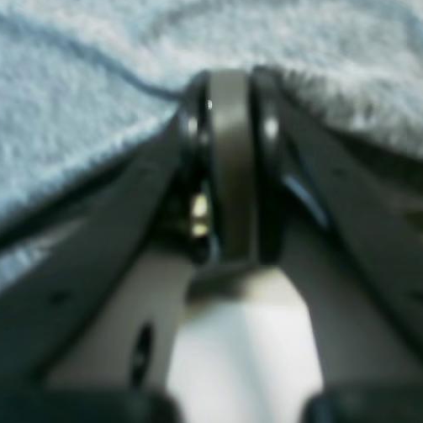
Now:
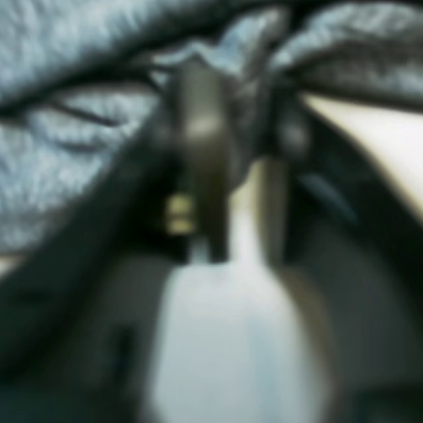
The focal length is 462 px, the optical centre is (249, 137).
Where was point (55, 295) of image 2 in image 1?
on the gripper
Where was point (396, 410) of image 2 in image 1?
on the gripper
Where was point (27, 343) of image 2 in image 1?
on the gripper
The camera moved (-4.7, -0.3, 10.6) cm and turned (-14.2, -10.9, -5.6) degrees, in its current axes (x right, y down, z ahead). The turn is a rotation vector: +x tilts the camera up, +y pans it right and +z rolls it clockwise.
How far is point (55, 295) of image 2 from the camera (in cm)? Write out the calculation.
Match in image 1: it moves with the camera, so can't triangulate
Depth ≈ 5.8 cm
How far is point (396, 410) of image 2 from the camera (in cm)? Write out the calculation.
Match in image 1: it moves with the camera, so can't triangulate
Depth ≈ 3.8 cm
